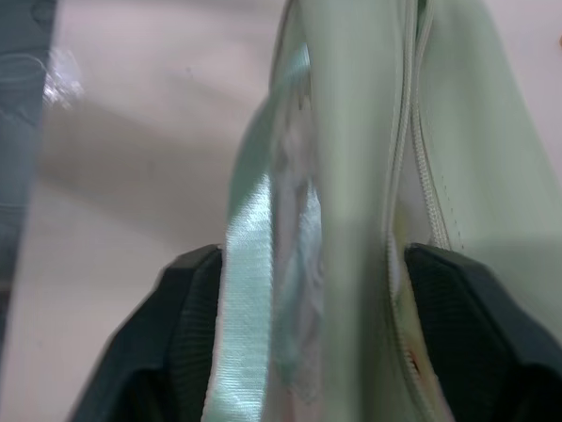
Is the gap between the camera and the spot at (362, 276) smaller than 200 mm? Yes
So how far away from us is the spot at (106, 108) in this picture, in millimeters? 298 mm
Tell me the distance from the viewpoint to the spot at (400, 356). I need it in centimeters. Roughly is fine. 9 cm
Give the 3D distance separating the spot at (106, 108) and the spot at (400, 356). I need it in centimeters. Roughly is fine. 29 cm
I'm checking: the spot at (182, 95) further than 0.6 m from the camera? No
